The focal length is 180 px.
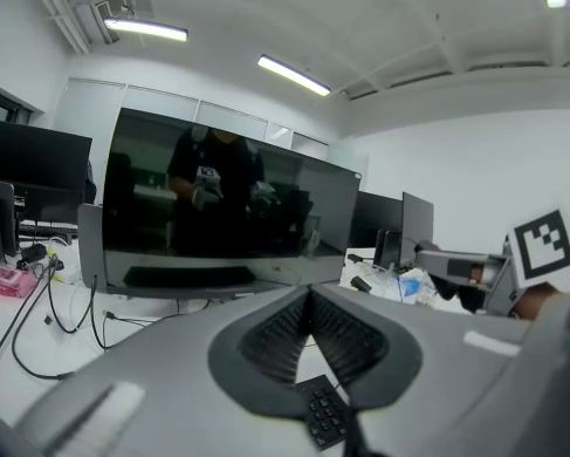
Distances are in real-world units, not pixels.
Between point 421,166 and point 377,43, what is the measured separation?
1993 mm

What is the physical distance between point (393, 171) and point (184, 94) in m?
3.48

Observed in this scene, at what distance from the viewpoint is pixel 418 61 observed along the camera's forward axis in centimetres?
152.6

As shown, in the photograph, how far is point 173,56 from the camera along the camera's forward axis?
1684 mm

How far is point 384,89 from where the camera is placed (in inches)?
92.28

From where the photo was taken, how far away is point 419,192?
6.704ft

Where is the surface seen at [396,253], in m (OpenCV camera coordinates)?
(0.670, 0.172, 0.959)

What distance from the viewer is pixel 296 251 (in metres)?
0.46

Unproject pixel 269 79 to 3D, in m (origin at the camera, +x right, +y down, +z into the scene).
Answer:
(-0.324, -2.575, 2.413)

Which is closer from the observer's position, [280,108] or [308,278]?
[308,278]

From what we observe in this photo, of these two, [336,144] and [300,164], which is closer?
[300,164]

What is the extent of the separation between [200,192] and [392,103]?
11.778 feet

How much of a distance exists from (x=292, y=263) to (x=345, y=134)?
382.1 cm

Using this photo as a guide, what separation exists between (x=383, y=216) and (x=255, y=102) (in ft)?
8.82

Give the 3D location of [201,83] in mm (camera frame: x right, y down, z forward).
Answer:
(-1334, -2136, 2029)

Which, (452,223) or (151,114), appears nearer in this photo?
(151,114)

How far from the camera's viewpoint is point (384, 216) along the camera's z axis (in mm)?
1146

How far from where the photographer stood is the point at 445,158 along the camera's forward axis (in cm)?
167.7

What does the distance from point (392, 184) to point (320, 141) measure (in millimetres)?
1684

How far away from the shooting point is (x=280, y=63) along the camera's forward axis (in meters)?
1.71

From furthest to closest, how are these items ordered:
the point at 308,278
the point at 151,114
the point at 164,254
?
the point at 308,278 → the point at 164,254 → the point at 151,114

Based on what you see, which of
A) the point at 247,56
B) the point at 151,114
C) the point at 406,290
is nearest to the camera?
the point at 151,114

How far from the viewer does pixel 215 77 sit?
2.08 meters
